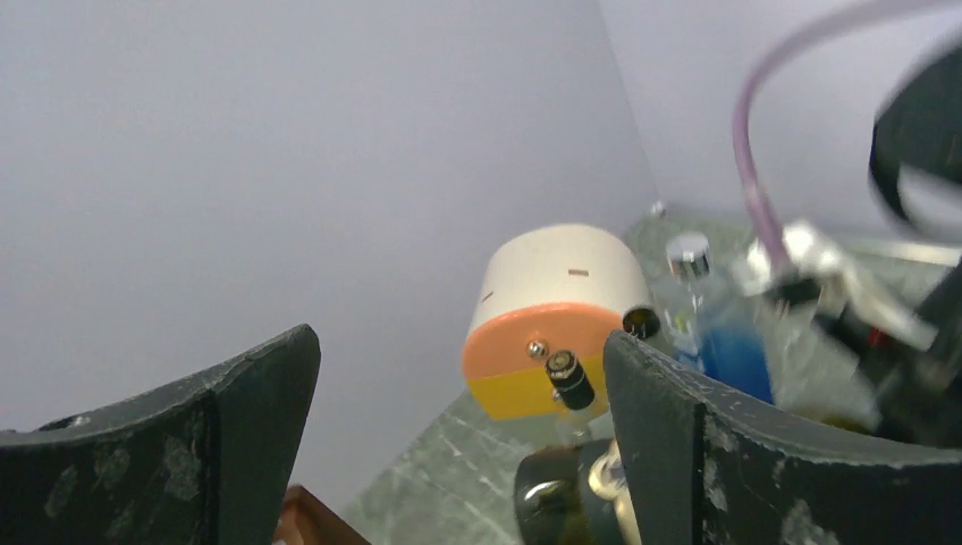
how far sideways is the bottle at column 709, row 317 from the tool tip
19.0 centimetres to the right
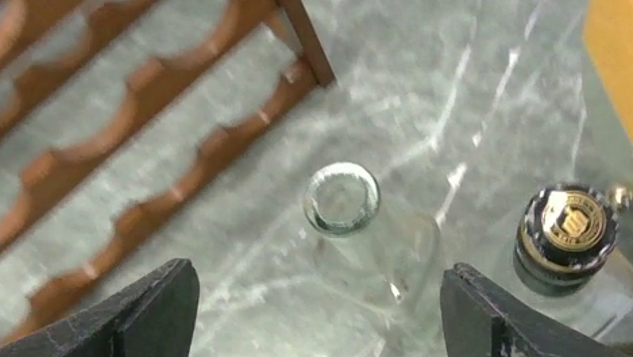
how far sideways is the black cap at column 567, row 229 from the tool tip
7.4 centimetres to the right
